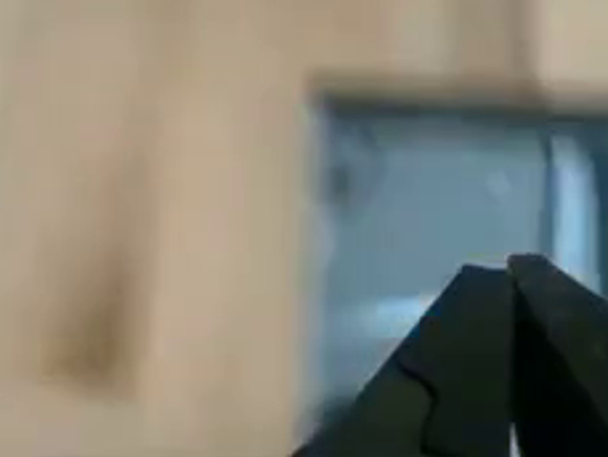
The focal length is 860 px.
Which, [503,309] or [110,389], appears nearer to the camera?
[503,309]

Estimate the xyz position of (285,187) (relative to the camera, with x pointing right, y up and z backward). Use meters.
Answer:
(-0.004, 0.011, -0.217)

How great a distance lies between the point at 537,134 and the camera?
218mm

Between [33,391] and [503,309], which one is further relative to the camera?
[33,391]

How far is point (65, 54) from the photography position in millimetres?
225

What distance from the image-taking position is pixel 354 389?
0.204 metres

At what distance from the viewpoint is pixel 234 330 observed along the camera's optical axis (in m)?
0.208

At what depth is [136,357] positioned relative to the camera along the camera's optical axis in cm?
20.6

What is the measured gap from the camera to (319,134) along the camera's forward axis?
220 millimetres

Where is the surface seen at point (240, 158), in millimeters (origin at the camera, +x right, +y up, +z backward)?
(-15, 18, -219)

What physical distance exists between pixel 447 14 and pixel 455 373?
0.175 m

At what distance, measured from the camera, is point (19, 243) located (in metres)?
0.213

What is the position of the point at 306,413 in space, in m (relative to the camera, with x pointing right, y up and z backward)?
(0.002, -0.042, -0.203)

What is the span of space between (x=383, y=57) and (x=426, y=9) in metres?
0.020

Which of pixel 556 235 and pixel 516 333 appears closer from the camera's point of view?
pixel 516 333

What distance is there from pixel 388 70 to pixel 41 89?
0.088 meters

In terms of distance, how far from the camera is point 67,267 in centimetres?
21.1

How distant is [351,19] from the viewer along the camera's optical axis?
22.9 centimetres

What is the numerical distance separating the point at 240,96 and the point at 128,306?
5.8 cm

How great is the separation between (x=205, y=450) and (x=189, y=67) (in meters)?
0.094

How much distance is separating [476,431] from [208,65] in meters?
0.176
